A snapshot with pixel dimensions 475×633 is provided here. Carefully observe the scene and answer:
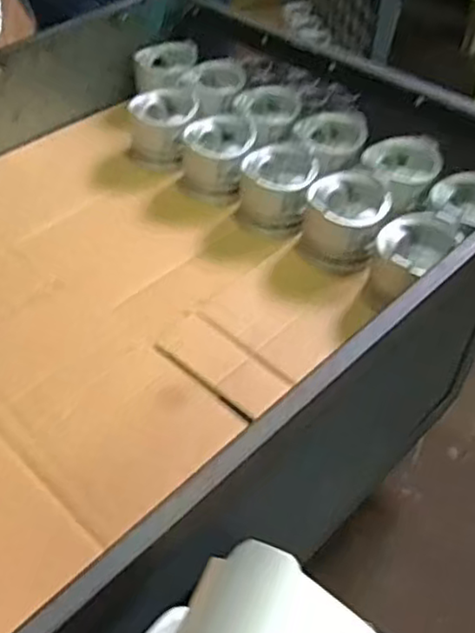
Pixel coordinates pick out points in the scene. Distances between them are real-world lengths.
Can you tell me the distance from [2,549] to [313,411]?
0.321 meters

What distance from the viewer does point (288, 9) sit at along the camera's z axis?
2.057 meters

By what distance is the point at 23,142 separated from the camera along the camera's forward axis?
3.556 feet

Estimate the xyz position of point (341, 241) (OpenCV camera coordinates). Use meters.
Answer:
(0.131, -0.094, 0.855)

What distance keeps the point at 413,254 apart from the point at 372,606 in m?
0.686

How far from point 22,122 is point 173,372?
1.802 ft

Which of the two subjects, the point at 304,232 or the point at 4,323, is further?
the point at 304,232

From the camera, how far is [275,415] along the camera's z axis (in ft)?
1.807

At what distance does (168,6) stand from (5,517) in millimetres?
895

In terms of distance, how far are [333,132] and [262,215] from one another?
18.8 cm

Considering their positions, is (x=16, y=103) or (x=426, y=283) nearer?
(x=426, y=283)

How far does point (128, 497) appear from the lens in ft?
2.160

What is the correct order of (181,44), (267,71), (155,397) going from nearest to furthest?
1. (155,397)
2. (181,44)
3. (267,71)

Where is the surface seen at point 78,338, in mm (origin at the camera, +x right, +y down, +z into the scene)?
(-191, 27, 802)

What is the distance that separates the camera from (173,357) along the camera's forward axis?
0.780 m

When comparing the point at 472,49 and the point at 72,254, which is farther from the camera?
the point at 472,49

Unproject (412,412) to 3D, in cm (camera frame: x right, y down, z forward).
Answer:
(26.7, 14.7, 103.5)

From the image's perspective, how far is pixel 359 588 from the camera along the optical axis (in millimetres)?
1204

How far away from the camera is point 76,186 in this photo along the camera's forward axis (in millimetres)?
1011

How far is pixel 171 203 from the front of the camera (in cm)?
99.7

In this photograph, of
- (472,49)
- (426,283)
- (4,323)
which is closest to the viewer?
(426,283)

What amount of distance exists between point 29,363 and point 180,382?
0.180m

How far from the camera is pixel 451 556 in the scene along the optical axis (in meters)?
1.296
